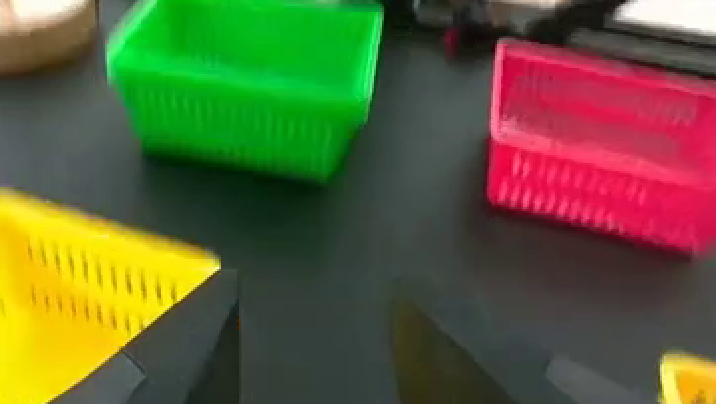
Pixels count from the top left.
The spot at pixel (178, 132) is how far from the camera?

39.1 cm.

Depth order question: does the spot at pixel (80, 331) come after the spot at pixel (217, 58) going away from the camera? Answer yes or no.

No.

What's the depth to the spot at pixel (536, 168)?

39.6 cm.

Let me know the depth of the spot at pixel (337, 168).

40.6 cm.

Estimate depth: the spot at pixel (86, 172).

38.3 cm.

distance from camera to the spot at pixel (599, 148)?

47.6 cm.

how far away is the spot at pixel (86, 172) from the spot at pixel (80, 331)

12.2 cm.

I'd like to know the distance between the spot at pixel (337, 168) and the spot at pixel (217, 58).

13.5 cm.

